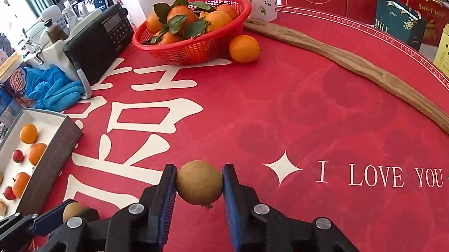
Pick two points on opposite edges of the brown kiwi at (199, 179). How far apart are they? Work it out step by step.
Real size ≈ 2.5 cm
Endpoints: (193, 205), (205, 161)
Size in the image = √((205 − 193)² + (205 − 161)²) = 46 px
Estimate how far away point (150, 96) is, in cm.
24.8
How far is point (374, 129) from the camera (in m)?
0.133
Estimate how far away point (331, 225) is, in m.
0.060
